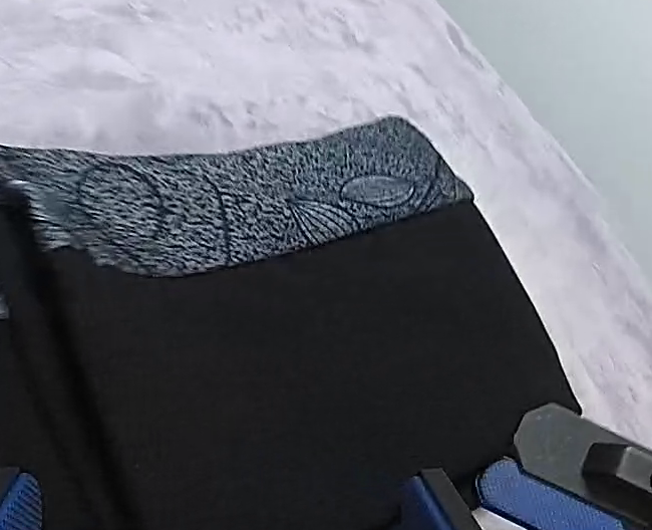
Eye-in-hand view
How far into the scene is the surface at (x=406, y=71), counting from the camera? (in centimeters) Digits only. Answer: 45.7
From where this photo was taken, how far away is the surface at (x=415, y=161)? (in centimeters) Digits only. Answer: 27.6
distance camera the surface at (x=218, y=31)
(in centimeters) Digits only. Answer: 34.3
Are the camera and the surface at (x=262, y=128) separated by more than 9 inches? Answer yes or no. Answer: yes
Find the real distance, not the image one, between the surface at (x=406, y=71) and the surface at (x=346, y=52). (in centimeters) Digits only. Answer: 7.0
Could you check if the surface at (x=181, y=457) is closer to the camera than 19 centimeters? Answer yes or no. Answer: yes
